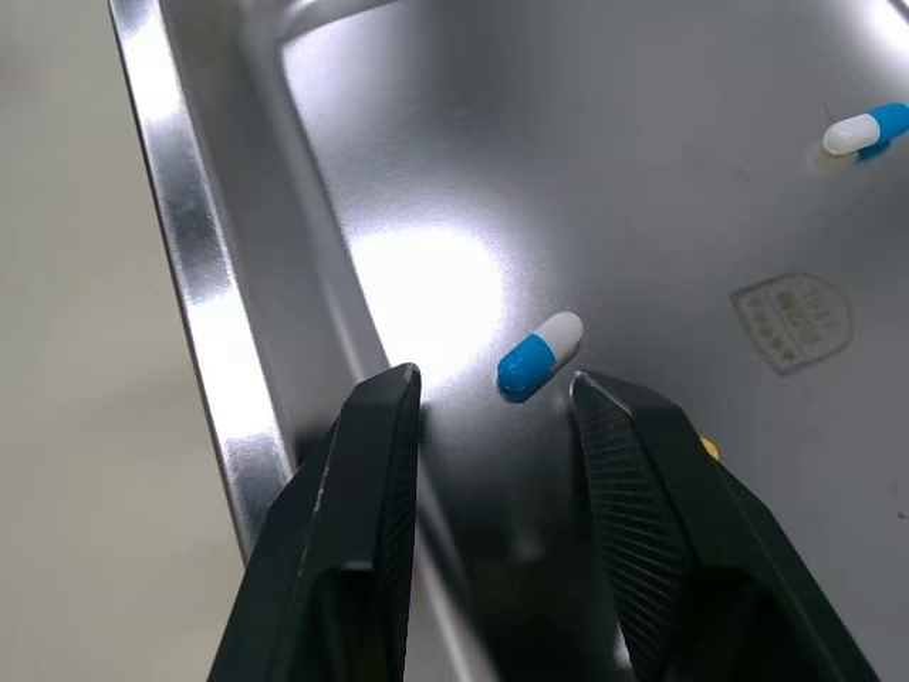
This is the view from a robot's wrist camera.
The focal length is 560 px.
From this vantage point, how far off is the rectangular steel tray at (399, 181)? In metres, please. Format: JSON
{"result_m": 0.129}
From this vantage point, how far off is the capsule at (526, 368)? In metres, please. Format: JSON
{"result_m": 0.109}
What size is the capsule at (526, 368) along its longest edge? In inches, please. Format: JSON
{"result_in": 0.9}
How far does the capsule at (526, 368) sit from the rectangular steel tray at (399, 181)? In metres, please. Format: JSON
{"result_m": 0.054}
